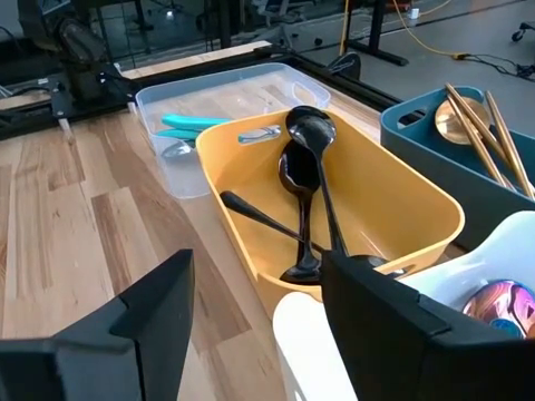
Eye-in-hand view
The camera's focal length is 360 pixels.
Robot, is the yellow tray seen at (416, 189) under 10 centimeters from your finger tips?
No.
